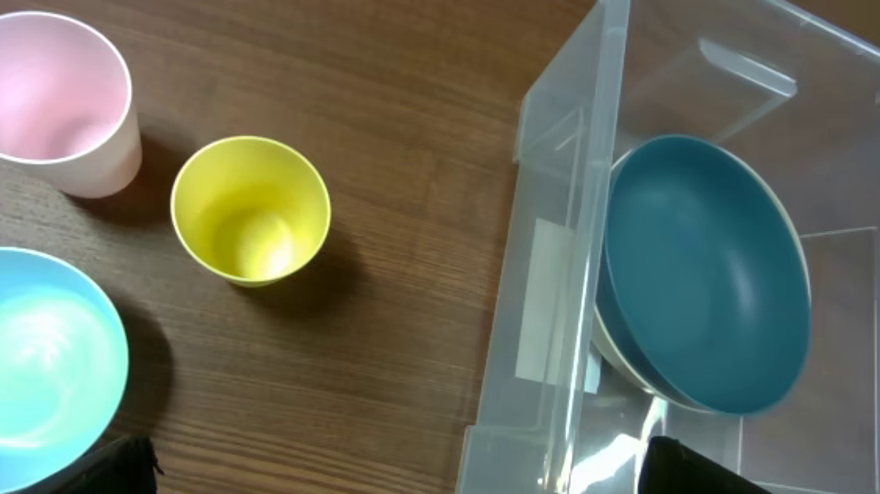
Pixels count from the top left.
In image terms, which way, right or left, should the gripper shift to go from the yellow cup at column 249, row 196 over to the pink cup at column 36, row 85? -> left
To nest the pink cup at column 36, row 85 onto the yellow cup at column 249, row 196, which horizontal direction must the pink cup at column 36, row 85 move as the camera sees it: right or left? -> right
